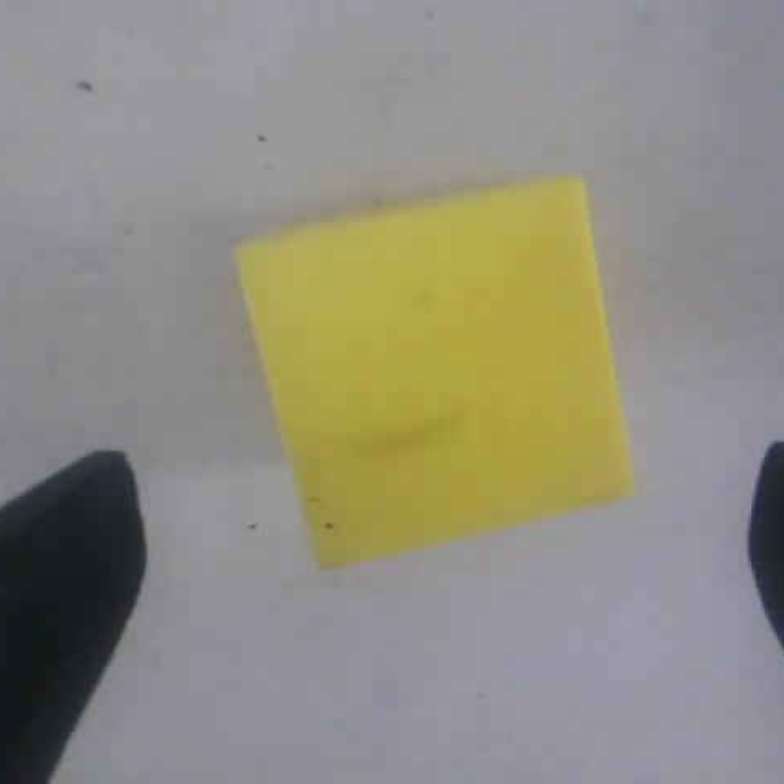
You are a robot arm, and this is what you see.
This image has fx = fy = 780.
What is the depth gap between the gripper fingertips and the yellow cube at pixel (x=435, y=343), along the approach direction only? 0.021 metres.
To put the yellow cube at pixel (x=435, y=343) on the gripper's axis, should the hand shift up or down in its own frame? Up.
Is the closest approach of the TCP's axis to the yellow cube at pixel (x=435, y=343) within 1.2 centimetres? no
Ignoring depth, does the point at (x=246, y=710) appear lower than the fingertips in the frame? Yes.
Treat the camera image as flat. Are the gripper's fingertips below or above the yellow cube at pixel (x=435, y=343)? Below.
